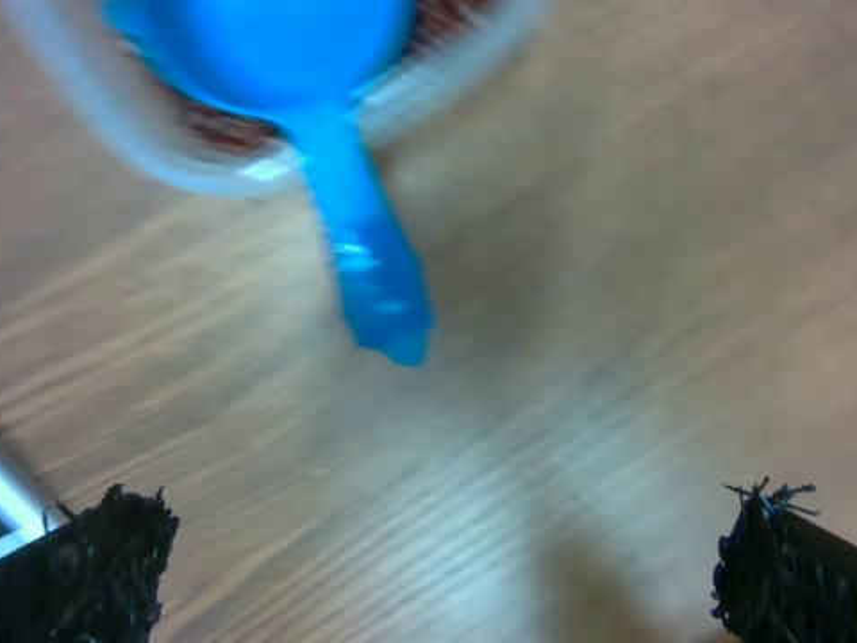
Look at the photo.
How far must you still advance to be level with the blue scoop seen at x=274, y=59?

0.158 meters

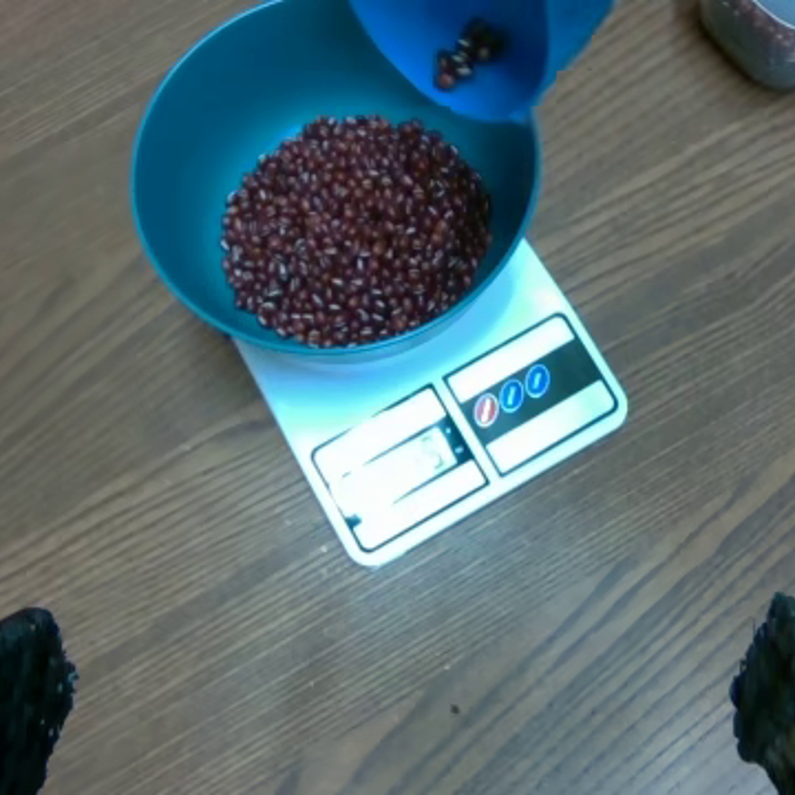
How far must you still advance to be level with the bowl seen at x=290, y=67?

0.299 meters

